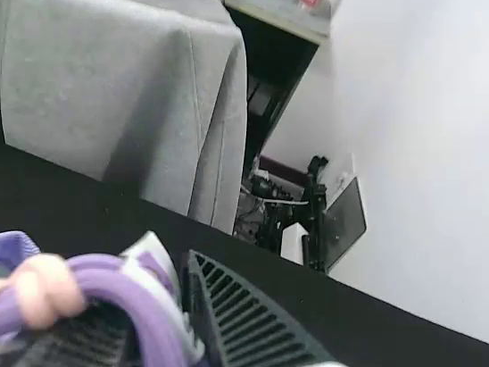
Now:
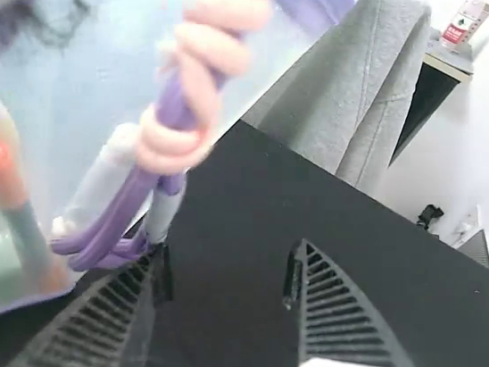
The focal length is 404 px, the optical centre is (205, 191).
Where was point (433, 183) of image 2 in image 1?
[315, 136]
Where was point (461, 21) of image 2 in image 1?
out of view
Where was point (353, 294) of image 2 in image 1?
on the gripper
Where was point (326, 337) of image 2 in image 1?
on the gripper
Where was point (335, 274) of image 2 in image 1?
on the gripper
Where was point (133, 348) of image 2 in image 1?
on the gripper
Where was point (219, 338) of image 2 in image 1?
out of view
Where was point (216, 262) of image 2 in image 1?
out of view
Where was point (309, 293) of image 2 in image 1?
on the gripper
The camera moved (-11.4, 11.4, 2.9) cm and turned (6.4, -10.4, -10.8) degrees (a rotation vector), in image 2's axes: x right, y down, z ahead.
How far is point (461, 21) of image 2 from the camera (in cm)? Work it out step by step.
In image 1: out of view, so can't triangulate
Estimated depth ≈ 148.3 cm
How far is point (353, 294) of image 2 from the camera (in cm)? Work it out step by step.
In image 1: it moves with the camera, so can't triangulate
Estimated depth ≈ 10.4 cm
